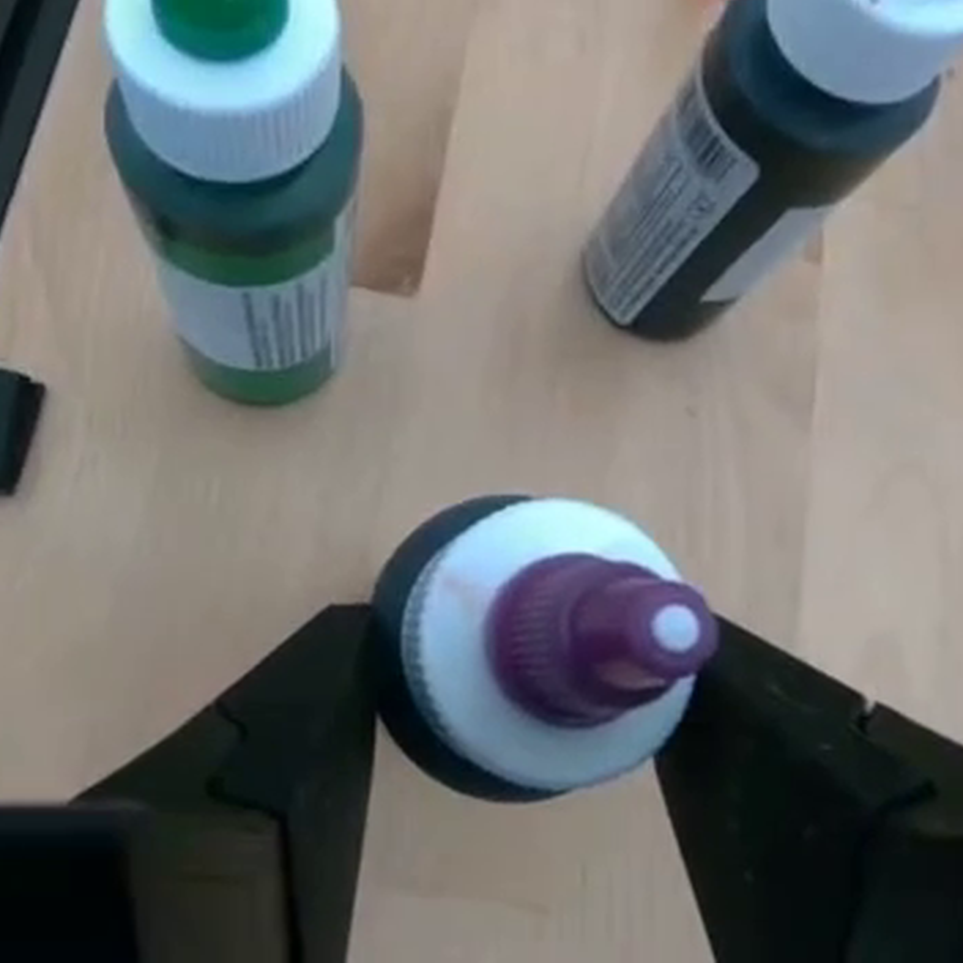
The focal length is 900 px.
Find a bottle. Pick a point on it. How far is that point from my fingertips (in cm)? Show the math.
Where the fingertips would meet: at (511, 624), depth ≈ 10.9 cm
Bottle: at (805, 99), depth ≈ 12.8 cm
Ahead = object depth - fingertip depth = 12.8 - 10.9 = 1.9 cm
Right of the fingertips ≈ 4.4 cm
Down from the fingertips ≈ -7.2 cm
Distance = √(ahead² + right² + down²) = √(1.9² + 4.4² + (-7.2)²) = 8.6 cm
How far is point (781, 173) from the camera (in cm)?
13.7
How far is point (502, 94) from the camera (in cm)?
21.6
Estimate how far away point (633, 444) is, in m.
0.197
